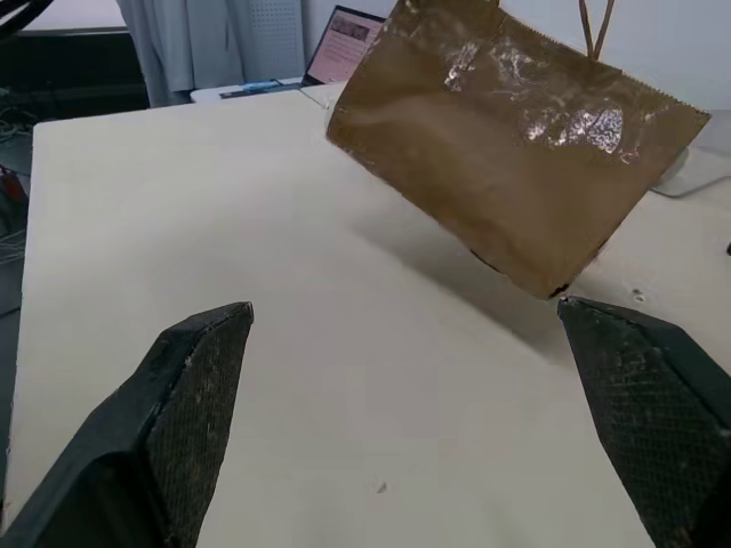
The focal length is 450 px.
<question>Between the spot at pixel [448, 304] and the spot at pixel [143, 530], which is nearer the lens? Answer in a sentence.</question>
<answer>Looking at the spot at pixel [143, 530] and the spot at pixel [448, 304], the camera sits closer to the spot at pixel [143, 530].</answer>
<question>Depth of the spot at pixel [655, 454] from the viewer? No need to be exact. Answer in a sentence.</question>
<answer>The estimated depth of the spot at pixel [655, 454] from the camera is 7 centimetres.</answer>
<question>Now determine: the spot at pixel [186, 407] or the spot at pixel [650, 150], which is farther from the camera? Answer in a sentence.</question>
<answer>Of the spot at pixel [186, 407] and the spot at pixel [650, 150], the more distant from the viewpoint is the spot at pixel [650, 150].</answer>
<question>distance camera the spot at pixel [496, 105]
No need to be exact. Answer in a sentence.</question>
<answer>The distance between the lens and the spot at pixel [496, 105] is 28 centimetres.</answer>
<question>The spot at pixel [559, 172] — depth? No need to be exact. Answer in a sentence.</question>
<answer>The estimated depth of the spot at pixel [559, 172] from the camera is 26 centimetres.</answer>
